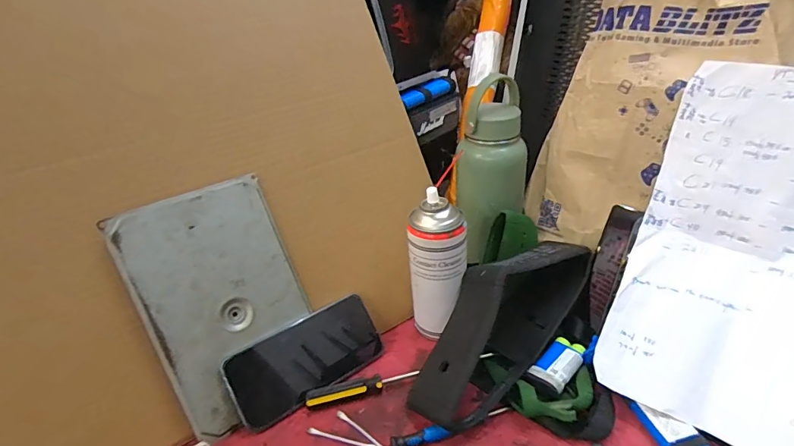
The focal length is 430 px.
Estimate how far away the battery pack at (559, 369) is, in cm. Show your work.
Edge pixels: (582, 345), (547, 393)
True size ≈ 6.2 cm
Size in the image = √((582 − 547)² + (393 − 345)²) = 59 px
Distance = focal length × true size / size in the image = 430 × 6.2 / 59 = 45.2 cm
